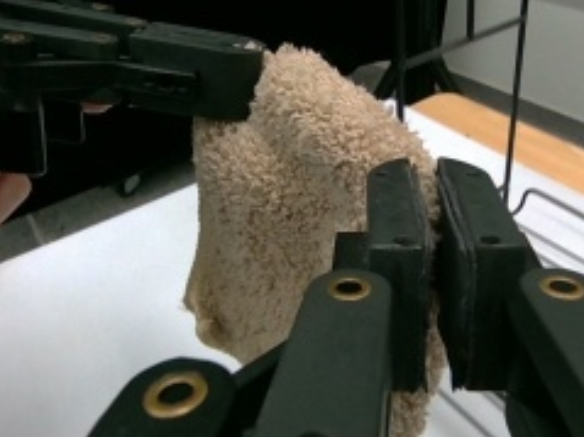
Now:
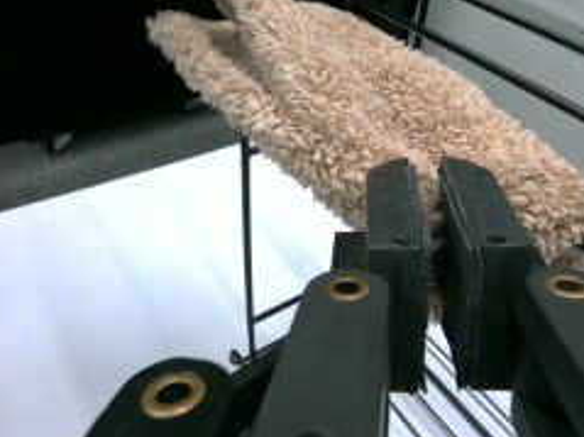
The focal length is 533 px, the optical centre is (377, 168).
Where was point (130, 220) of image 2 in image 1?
hidden
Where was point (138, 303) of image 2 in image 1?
hidden
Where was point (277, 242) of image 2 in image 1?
hidden
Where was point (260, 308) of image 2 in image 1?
hidden
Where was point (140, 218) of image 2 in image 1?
hidden
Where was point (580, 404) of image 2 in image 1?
on the gripper
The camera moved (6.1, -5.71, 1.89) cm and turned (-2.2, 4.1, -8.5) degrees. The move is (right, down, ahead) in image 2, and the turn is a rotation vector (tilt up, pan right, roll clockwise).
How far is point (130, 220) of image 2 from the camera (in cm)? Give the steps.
Match in image 1: hidden, so can't triangulate
Depth ~ 47.4 cm
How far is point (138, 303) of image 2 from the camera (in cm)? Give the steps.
Match in image 1: hidden, so can't triangulate
Depth ~ 40.5 cm
